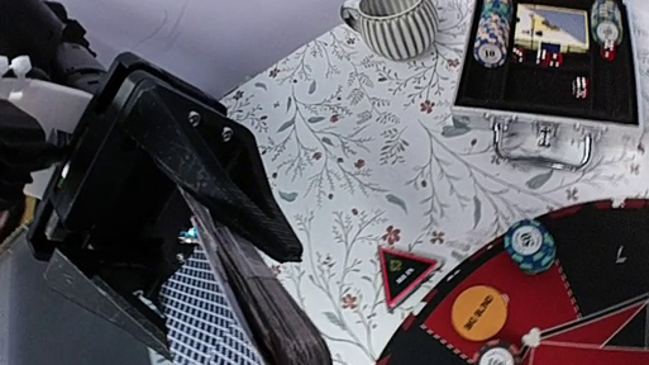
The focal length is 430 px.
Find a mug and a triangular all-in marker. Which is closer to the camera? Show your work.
Mug: at (394, 17), depth ≈ 46.4 cm
Triangular all-in marker: at (405, 270), depth ≈ 38.4 cm
Comparison: 38.4 < 46.4
Closer to the camera: triangular all-in marker
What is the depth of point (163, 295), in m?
0.154
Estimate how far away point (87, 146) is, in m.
0.155
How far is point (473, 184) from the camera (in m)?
0.407
